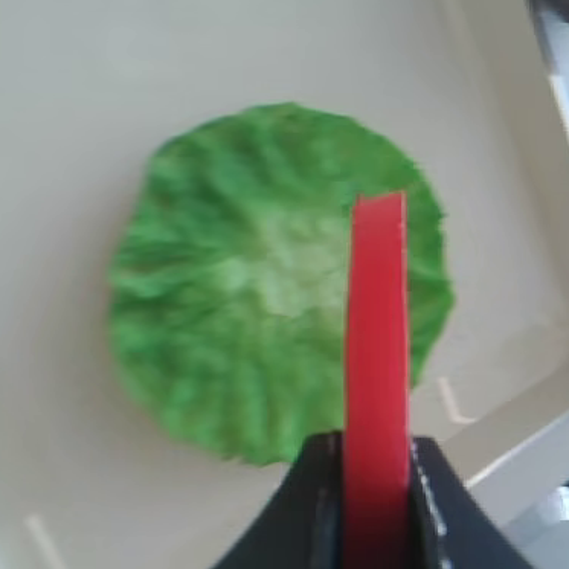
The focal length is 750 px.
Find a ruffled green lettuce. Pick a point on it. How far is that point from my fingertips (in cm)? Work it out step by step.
Where the fingertips would meet: at (372, 466), depth ≈ 12.1 cm
Ruffled green lettuce: at (231, 266), depth ≈ 23.7 cm
Forward = object depth - fingertip depth = 23.7 - 12.1 = 11.6 cm
Right of the fingertips ≈ -4.4 cm
Down from the fingertips ≈ -3.7 cm
Straight-line distance = √(forward² + right² + down²) = √(11.6² + (-4.4)² + (-3.7)²) = 12.9 cm
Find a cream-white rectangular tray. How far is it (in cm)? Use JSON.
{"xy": [34, 83], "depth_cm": 23.6}
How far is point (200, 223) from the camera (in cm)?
23.5
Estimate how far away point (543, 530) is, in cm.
33.9
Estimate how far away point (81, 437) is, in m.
0.236
